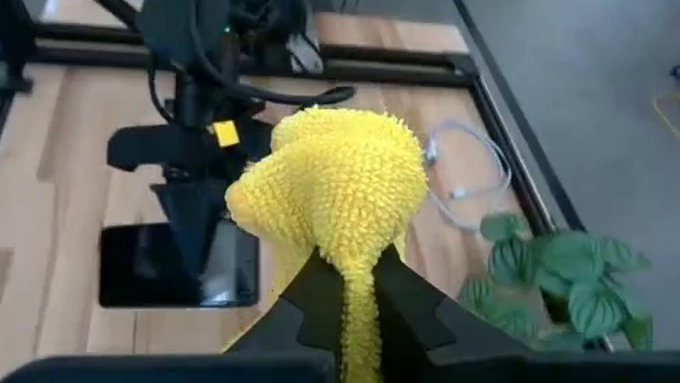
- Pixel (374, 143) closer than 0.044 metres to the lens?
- no
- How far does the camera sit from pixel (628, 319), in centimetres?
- 45.8 centimetres
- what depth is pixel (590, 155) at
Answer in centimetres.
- 219.8 centimetres
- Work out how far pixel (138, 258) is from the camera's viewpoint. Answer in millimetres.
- 489 millimetres
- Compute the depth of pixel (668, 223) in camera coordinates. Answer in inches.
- 81.8 inches
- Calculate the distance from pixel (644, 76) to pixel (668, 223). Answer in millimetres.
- 1138 millimetres
